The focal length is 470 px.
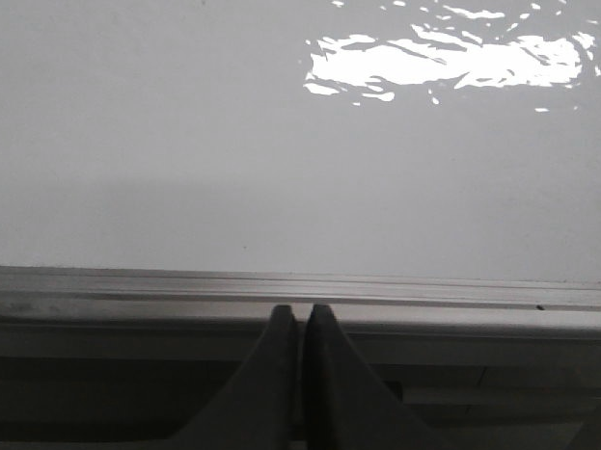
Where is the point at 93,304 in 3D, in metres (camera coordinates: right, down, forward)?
(-0.075, 0.029, 0.174)

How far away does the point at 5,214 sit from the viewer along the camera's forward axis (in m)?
0.18

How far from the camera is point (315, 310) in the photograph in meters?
0.11

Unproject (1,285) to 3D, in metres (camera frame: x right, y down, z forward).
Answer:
(-0.105, 0.021, 0.171)

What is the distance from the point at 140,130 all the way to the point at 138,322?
7.3cm

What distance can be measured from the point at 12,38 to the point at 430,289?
19.2 cm

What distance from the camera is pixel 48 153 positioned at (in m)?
0.18

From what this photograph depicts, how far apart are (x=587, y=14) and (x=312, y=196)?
14.0 cm

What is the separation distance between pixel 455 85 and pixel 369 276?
8.5 centimetres

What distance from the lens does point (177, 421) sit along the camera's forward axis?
0.20 metres

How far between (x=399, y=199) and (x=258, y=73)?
3.00 inches

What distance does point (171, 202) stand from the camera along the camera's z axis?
184 mm

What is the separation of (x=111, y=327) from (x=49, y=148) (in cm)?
7.3

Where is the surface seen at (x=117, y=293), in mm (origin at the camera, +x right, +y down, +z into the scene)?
(-67, 25, 177)

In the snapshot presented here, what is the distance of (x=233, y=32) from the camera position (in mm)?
191

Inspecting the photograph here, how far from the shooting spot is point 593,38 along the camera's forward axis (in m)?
0.20

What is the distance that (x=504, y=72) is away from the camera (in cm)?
19.4

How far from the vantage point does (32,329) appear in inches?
6.59
